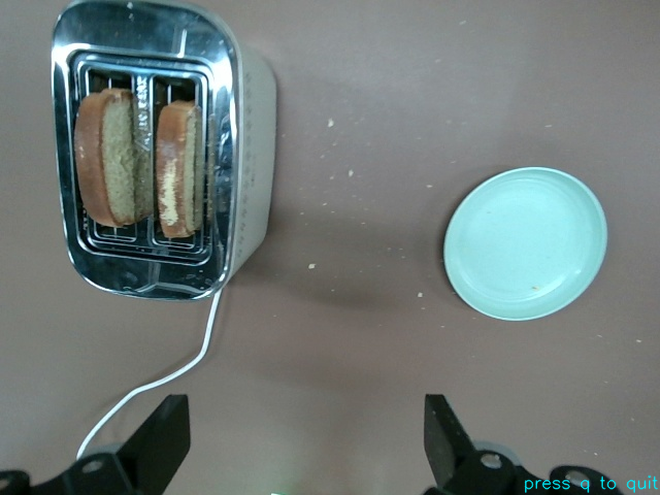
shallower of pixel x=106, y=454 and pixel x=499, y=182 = Pixel x=106, y=454
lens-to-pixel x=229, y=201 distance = 13 in
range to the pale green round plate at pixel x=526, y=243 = 20 in
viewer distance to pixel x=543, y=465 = 24 in
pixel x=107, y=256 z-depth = 14 in
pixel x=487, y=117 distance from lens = 19 in
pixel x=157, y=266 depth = 14 in
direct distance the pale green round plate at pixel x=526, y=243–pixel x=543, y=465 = 14 in
